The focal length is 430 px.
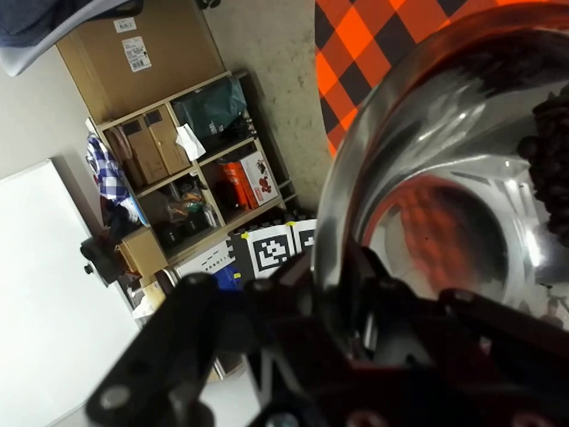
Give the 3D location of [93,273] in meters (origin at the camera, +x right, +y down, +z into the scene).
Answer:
(-1.135, 0.354, 2.501)

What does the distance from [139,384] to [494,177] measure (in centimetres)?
20.6

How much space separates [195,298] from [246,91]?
240.7 cm

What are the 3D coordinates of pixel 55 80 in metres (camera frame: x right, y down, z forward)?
(-1.272, -0.740, 2.323)

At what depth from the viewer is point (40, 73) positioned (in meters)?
2.283

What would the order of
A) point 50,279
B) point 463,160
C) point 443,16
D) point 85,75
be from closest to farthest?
point 463,160 < point 443,16 < point 85,75 < point 50,279

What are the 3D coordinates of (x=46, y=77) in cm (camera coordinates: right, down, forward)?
(-131.1, -74.8, 230.1)

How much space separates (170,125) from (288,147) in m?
0.653

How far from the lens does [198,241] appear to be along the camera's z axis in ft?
7.883

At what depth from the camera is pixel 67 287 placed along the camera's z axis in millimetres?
2459

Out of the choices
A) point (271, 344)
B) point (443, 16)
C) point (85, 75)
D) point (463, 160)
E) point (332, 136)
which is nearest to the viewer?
point (271, 344)

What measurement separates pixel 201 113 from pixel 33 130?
37.03 inches

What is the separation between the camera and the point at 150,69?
2.306 meters

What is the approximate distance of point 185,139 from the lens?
229.8cm

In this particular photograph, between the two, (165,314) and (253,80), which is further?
(253,80)

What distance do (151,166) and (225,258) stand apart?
65.5 centimetres

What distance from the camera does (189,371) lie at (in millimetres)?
94

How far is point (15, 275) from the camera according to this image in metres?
2.332

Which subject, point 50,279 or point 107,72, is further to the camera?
point 50,279

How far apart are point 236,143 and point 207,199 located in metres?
0.362

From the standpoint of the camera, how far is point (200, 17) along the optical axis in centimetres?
239.4

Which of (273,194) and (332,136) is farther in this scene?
(273,194)

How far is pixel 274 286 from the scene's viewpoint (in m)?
0.124
